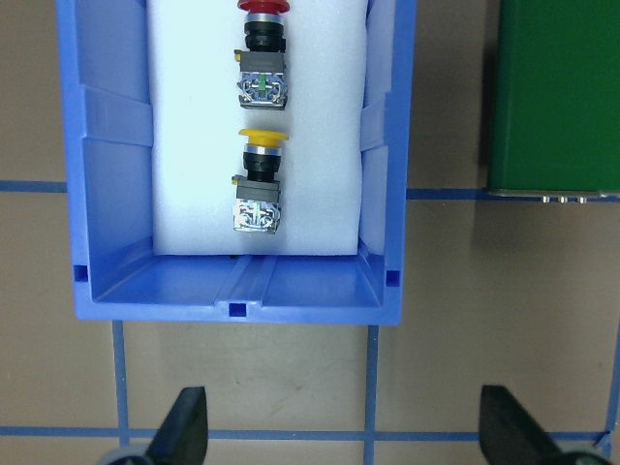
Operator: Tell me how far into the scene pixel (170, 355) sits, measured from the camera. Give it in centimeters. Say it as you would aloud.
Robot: Forty-one centimetres.
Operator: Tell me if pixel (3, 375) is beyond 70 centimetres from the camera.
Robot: Nope.
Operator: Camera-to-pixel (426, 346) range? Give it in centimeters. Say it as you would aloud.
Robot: Forty-one centimetres.
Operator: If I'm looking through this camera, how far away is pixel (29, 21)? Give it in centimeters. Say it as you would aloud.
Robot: Thirty-six centimetres.
